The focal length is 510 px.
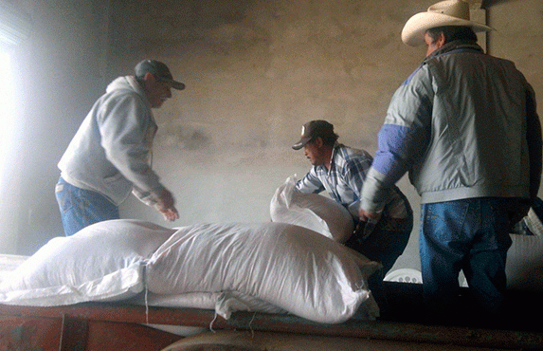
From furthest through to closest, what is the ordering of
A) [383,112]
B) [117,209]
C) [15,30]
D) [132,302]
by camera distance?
[383,112] > [15,30] > [117,209] > [132,302]

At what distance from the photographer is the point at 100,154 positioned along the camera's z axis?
2587 mm

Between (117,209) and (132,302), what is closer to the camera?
(132,302)

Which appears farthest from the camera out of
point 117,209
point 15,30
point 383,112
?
point 383,112

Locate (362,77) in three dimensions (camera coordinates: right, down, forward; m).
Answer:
(0.96, -1.03, 5.35)

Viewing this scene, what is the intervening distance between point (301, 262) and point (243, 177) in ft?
13.1

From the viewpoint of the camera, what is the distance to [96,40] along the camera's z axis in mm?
5751

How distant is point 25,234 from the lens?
461cm

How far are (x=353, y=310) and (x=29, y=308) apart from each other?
37.9 inches

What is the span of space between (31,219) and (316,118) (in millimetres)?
2990

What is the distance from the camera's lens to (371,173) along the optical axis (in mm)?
1981

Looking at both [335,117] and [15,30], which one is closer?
[15,30]

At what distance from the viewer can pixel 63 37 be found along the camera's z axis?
16.9ft

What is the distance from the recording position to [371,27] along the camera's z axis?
540cm

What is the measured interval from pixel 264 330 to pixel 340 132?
4015 millimetres

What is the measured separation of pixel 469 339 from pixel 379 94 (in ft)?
13.6

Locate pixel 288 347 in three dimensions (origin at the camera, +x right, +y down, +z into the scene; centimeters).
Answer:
(5, 46, 135)

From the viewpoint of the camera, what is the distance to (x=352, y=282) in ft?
4.89

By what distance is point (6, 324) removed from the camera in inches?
60.1

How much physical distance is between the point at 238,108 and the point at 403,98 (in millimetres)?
3815

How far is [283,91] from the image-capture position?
5519 millimetres

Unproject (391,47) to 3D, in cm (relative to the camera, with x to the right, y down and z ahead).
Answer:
(126, -134, 531)

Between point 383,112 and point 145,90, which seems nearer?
point 145,90
